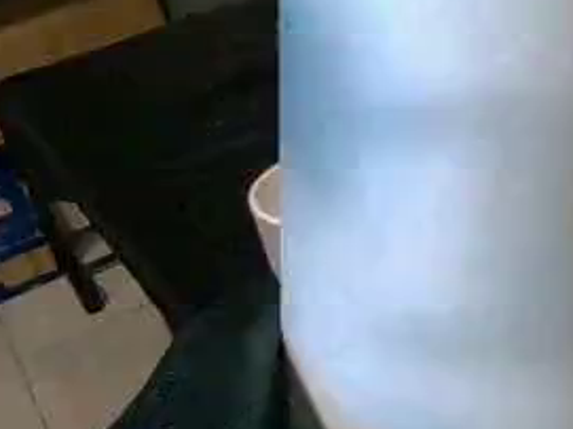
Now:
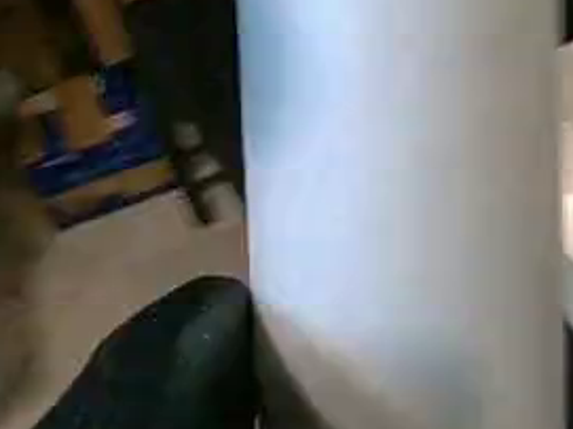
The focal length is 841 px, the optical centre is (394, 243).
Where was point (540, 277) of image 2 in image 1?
moved
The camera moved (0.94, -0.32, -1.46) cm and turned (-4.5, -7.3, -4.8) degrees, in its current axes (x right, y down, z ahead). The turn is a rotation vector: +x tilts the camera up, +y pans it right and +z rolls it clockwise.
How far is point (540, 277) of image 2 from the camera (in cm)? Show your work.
Match in image 1: it moved, so can't triangulate
Estimated depth ≈ 8.8 cm
